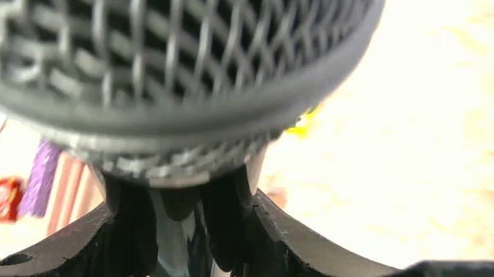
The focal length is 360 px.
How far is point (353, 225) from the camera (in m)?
0.457
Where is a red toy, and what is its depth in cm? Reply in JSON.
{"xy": [4, 193], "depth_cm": 57.5}
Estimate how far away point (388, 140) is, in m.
0.480
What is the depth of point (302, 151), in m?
0.503
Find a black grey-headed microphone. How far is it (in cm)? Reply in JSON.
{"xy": [158, 46], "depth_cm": 5.2}
